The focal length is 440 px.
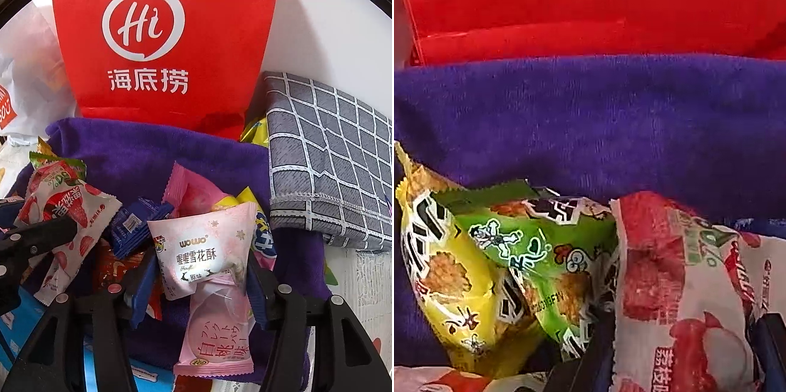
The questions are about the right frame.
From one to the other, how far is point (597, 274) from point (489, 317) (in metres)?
0.041

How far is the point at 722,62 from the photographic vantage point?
0.671 ft

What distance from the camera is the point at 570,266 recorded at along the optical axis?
0.112 meters

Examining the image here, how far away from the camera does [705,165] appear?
0.206 metres

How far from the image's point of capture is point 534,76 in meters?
0.200

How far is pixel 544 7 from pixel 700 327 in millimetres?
155

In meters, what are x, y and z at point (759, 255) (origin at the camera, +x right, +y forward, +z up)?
(0.047, 0.116, -0.017)

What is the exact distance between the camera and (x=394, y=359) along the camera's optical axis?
0.146m

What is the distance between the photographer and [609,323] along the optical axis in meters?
0.101

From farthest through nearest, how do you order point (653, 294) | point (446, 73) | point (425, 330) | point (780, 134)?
point (780, 134), point (446, 73), point (425, 330), point (653, 294)

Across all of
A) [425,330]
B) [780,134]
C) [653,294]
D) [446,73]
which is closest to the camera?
[653,294]

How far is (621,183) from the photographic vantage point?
7.87 inches

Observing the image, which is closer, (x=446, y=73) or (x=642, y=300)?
(x=642, y=300)

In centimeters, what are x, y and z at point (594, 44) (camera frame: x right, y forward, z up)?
(0.0, 20.3, 7.2)

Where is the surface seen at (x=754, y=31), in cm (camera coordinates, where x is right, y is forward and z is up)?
(8.1, 20.3, 8.6)

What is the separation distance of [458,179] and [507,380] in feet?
0.360

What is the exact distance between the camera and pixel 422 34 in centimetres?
18.7

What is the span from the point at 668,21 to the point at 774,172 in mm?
92

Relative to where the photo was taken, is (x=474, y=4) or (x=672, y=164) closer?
(x=474, y=4)

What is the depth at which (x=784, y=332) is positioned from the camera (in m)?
0.092

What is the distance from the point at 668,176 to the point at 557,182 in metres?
0.051

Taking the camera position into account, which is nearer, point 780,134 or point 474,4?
point 474,4

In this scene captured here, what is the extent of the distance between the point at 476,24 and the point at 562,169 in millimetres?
80
